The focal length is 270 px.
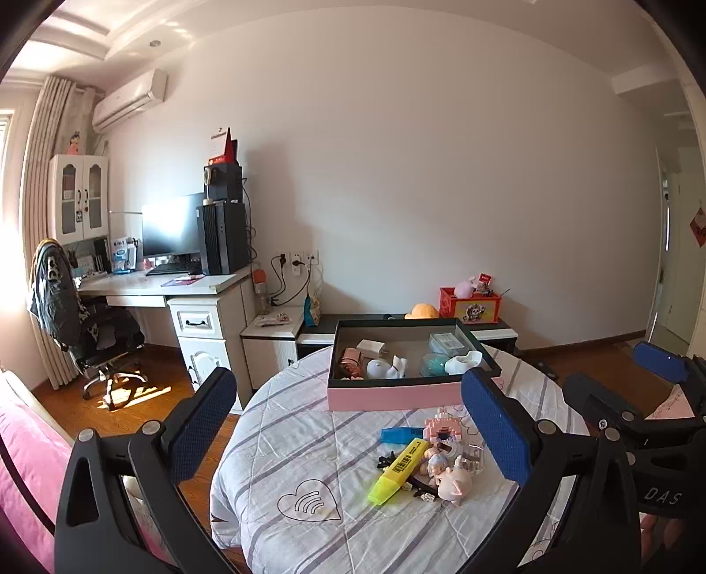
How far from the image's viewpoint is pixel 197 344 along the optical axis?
3.833ft

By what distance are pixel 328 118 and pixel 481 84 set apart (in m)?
1.065

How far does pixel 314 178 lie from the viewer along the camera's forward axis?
1.471 meters

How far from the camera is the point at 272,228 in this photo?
1552mm

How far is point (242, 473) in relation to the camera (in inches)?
10.34

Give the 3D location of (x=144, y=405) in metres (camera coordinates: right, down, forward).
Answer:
(-1.270, 0.721, 1.238)

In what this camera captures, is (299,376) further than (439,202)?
No

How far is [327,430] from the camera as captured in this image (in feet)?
1.149

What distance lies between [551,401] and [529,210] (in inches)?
61.52

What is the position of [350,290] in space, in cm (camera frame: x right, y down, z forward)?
(2.1, 0.1, 162.8)

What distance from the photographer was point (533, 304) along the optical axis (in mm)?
1592

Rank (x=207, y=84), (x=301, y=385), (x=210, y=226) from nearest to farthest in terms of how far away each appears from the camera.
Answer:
(x=301, y=385) < (x=210, y=226) < (x=207, y=84)

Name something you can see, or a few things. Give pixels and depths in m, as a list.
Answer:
- blue marker (399, 434): 0.321 m
- pink box (397, 395): 0.384 m
- pig figurine (454, 483): 0.209 m
- yellow highlighter (399, 470): 0.252 m
- striped cloth (308, 441): 0.327 m
- desk (176, 291): 1.100 m

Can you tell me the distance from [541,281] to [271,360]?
5.956 feet

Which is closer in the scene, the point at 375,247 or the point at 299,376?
the point at 299,376

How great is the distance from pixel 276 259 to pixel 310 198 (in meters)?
0.415

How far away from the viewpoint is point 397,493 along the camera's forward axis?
0.240 m

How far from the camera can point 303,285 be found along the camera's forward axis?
1.608 metres
